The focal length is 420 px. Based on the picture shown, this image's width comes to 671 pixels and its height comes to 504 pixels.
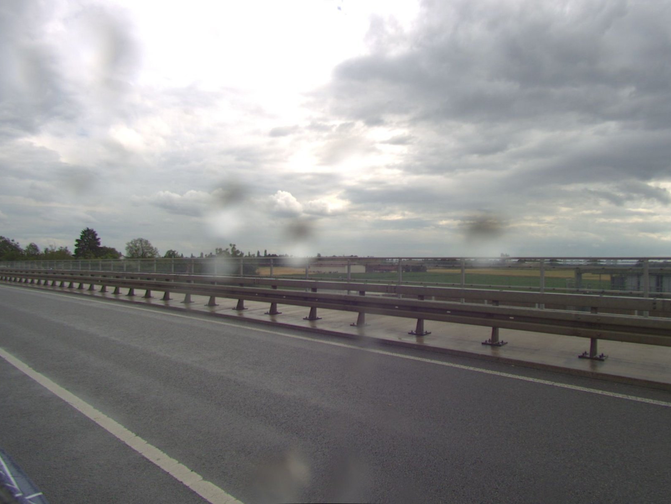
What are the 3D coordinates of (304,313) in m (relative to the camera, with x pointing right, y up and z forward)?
(-0.76, -1.46, 10.26)

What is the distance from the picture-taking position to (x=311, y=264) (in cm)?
1370

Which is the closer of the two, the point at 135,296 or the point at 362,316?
the point at 362,316

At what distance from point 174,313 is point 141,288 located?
3.82 m

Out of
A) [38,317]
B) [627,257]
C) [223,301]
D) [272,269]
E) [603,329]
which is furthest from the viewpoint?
[272,269]

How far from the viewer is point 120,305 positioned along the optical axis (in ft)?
43.0

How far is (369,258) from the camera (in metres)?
12.1

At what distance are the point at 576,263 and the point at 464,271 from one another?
2382 millimetres

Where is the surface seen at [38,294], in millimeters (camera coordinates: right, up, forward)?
(-12702, -1768, 17786)

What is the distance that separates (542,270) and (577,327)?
3770 millimetres

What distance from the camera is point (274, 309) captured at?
9.93 m

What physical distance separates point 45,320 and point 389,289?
838 centimetres

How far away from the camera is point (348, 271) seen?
1254cm

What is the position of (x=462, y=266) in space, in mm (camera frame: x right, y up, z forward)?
(3112, -353, 10270)

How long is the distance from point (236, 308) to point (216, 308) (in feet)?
1.80

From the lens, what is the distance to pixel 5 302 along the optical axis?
1460 centimetres

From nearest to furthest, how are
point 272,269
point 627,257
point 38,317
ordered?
1. point 627,257
2. point 38,317
3. point 272,269

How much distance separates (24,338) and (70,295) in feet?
34.1

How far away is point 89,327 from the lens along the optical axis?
8.85m

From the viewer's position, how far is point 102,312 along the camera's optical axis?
37.6 feet

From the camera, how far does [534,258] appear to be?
920 cm
